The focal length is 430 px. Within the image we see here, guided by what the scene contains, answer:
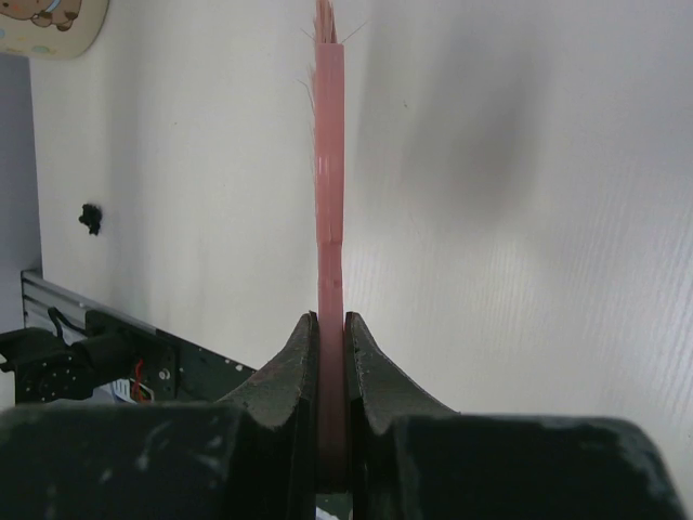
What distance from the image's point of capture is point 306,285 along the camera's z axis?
0.402 meters

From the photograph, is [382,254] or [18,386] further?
[18,386]

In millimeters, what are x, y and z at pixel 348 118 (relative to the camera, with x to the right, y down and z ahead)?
(1, -121, 355)

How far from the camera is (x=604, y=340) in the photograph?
27.8 cm

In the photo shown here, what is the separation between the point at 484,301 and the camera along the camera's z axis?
0.316m

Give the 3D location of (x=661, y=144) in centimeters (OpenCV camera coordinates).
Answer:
(18.6, -7.0, 24.8)

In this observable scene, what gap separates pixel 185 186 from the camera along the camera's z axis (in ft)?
1.545

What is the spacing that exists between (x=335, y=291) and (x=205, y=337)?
39.0 cm

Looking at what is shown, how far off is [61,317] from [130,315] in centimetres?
18.0

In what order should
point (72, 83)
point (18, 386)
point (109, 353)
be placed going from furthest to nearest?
point (72, 83)
point (109, 353)
point (18, 386)

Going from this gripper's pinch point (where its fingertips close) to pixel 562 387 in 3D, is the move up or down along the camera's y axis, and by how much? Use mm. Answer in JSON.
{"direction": "down", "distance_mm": 67}

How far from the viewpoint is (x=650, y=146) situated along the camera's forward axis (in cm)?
25.1

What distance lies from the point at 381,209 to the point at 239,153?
0.549ft

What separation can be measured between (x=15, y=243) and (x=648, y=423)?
870mm

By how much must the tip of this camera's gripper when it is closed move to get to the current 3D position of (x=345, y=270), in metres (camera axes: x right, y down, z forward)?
(0.003, -0.014, 0.227)

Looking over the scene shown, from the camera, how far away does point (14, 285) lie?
71.2cm

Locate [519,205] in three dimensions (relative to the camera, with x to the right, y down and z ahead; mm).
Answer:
(120, -41, 294)

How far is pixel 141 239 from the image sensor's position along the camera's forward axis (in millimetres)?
527

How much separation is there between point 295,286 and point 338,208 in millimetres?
267

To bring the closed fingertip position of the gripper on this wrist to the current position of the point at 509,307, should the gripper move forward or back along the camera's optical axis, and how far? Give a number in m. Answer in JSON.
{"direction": "forward", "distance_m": 0.158}

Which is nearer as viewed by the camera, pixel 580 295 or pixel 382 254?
pixel 580 295

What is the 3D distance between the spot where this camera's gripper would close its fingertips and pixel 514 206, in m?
0.200

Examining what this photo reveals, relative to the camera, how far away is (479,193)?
1.008 feet

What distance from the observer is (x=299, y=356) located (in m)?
0.102

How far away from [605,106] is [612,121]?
1.0 cm

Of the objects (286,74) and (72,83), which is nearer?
(286,74)

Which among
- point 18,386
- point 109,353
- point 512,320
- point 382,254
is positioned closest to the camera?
point 512,320
